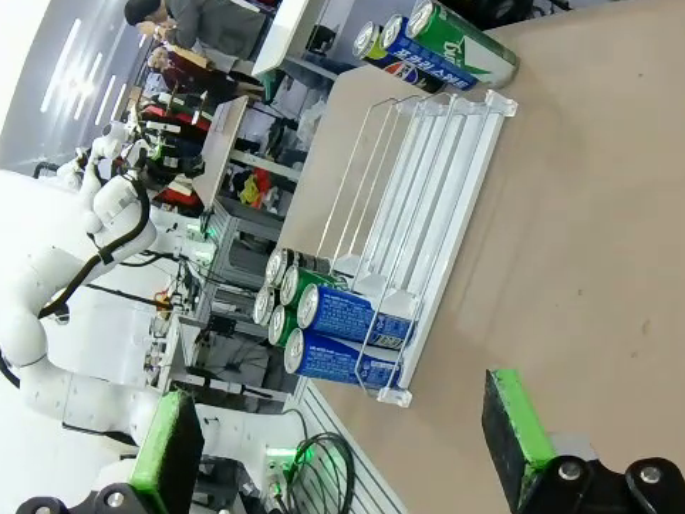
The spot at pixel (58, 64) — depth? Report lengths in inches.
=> 162.0in
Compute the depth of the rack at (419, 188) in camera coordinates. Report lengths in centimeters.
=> 68.5cm
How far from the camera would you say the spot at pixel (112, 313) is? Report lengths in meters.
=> 2.945m
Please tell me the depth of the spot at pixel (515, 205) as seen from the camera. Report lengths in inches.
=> 20.3in
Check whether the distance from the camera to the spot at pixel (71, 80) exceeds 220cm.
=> yes
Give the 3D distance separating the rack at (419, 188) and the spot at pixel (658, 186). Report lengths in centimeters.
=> 36.0cm
